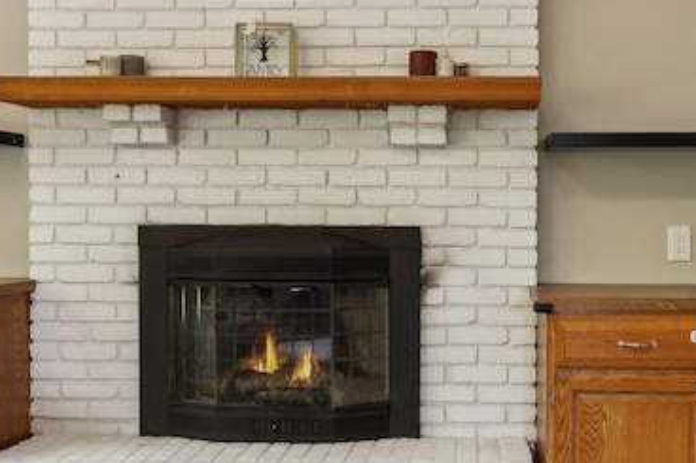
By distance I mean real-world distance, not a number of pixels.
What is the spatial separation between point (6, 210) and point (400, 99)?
1.51m

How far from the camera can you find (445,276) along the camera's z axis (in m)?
3.19

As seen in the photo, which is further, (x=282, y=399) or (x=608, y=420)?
(x=282, y=399)

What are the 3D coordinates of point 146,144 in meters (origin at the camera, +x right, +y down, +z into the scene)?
(-0.67, -0.29, 3.28)

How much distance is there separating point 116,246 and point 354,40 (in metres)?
1.07

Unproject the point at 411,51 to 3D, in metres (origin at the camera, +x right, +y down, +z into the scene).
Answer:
(0.20, -0.58, 3.06)

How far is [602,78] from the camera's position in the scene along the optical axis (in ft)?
10.7

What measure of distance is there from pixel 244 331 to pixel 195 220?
42cm

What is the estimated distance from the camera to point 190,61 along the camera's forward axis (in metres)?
3.30

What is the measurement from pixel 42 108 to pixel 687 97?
7.25ft

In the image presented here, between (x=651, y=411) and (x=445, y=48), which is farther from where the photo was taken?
(x=445, y=48)

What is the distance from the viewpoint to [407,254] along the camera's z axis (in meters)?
3.17

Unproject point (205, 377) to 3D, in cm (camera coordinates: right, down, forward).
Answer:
(-48, 49, 326)

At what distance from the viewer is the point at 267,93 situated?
9.84 ft

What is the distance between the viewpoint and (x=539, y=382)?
117 inches

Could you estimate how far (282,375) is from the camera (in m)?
3.22

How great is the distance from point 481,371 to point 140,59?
153 cm

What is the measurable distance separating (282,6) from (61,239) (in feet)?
3.58

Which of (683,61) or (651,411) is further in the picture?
(683,61)

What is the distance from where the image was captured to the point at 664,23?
323 cm

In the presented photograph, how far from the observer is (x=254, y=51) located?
10.5 feet
